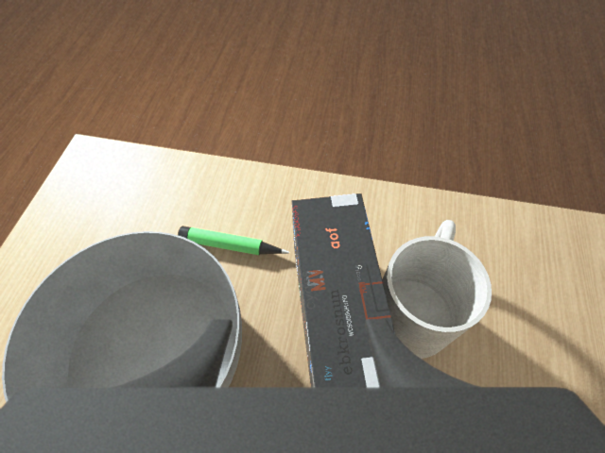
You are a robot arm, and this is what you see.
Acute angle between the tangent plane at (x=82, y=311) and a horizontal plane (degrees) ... 70
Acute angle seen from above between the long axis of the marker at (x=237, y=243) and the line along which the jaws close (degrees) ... 12
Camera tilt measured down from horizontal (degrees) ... 60
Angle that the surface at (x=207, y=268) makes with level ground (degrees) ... 79
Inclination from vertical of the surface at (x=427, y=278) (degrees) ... 0
